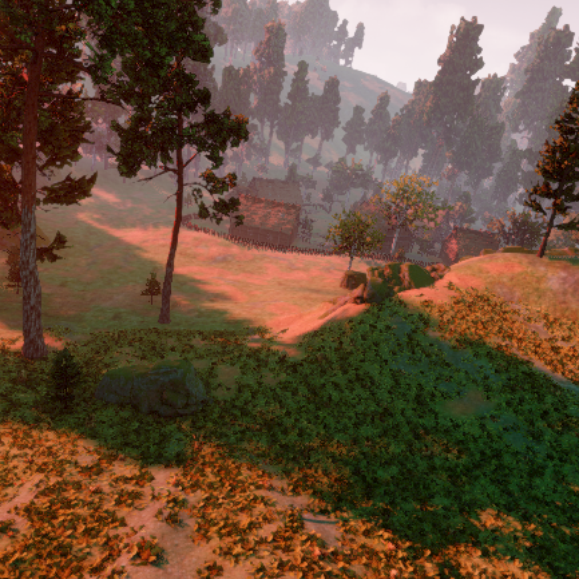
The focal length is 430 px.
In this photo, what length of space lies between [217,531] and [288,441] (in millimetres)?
7857

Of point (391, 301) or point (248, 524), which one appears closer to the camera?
point (248, 524)

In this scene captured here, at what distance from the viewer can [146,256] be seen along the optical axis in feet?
202

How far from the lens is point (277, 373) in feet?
94.8

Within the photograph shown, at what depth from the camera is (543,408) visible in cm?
2308

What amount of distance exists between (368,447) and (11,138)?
2961cm

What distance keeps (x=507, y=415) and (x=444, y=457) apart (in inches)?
189

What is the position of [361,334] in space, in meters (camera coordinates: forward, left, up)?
(30.94, -5.11, -3.16)

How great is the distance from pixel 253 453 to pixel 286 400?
17.3 ft

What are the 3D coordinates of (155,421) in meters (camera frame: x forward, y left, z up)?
(23.86, 7.37, -7.21)

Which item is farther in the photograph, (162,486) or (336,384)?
(336,384)

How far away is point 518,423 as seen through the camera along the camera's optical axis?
22385 millimetres

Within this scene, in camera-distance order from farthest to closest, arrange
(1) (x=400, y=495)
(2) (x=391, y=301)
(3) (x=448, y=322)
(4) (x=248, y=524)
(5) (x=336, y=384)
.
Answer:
(2) (x=391, y=301)
(3) (x=448, y=322)
(5) (x=336, y=384)
(1) (x=400, y=495)
(4) (x=248, y=524)

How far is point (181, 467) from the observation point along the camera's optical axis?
18855 mm

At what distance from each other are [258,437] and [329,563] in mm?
9256

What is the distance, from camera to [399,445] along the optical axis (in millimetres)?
21960

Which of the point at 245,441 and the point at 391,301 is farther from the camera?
the point at 391,301

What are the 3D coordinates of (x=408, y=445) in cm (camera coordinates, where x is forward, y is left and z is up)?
(2194, -586, -768)

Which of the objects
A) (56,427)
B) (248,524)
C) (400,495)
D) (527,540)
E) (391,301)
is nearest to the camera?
(248,524)

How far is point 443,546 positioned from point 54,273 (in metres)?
50.0

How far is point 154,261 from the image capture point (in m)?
60.1

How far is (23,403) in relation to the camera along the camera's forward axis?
76.3 ft

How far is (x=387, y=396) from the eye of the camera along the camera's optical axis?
2541 centimetres
